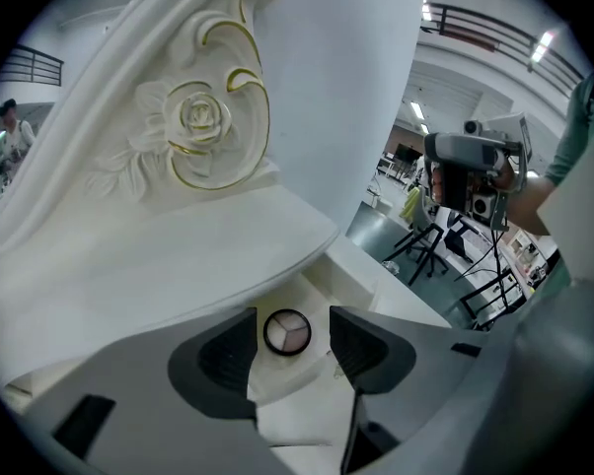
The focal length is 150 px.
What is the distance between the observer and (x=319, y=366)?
16.5 centimetres

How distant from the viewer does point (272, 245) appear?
0.162 metres

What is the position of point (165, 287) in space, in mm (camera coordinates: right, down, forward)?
(-117, 45, 104)

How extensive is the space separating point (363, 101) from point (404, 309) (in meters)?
0.485

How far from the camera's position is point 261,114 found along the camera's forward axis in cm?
14.0

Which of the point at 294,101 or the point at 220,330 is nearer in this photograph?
the point at 220,330

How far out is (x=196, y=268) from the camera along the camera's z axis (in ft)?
0.411

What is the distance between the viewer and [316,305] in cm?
22.7

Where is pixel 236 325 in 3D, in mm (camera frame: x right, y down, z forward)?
(-32, 47, 69)

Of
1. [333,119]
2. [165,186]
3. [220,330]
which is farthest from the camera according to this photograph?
[333,119]

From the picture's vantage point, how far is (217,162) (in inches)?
5.54

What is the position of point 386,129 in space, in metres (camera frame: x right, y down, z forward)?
(0.344, -0.418, 0.443)

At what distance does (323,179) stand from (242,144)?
265 millimetres

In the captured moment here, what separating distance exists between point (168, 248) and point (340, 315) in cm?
17.2

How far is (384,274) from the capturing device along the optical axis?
29.0 centimetres

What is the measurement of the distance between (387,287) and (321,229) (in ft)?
0.676

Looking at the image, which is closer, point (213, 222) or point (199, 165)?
point (199, 165)

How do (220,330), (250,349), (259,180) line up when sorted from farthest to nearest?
(259,180)
(250,349)
(220,330)

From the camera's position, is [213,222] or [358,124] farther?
[358,124]

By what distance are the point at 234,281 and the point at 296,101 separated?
0.260 m

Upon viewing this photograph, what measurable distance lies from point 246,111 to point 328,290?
27.5cm

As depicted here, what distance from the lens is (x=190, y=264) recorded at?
0.126 meters

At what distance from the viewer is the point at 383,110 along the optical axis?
0.349 m
